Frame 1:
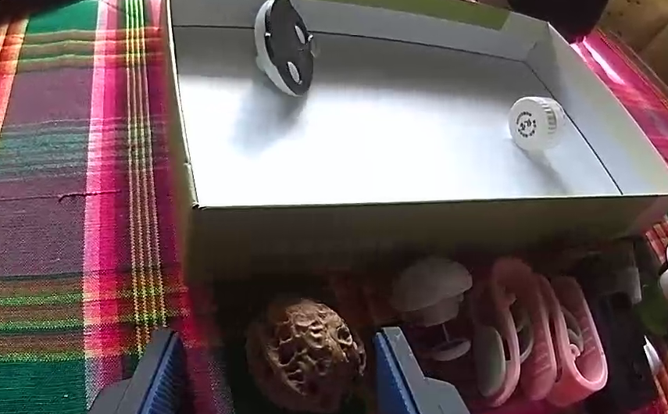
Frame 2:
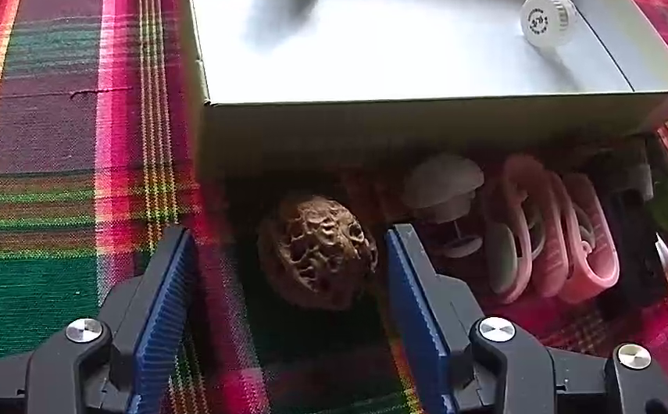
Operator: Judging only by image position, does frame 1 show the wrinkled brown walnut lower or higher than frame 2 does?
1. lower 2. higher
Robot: 1.
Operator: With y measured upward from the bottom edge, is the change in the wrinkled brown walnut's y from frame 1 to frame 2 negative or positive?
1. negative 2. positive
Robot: 2.
